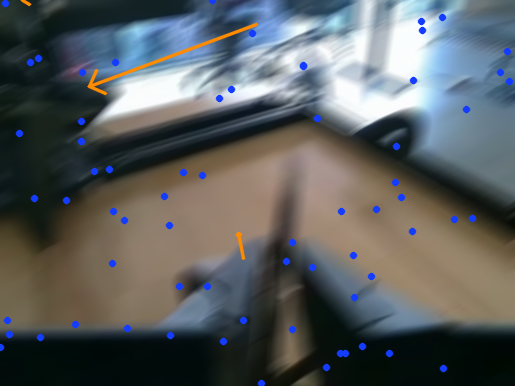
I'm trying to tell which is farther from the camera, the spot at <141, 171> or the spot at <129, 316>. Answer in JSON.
{"value": "spot at <141, 171>"}

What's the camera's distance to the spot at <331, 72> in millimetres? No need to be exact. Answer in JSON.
{"value_mm": 3266}

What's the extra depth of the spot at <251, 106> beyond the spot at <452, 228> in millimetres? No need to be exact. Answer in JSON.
{"value_mm": 192}

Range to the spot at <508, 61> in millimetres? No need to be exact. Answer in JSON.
{"value_mm": 2882}

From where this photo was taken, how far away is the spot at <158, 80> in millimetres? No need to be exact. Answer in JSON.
{"value_mm": 3213}

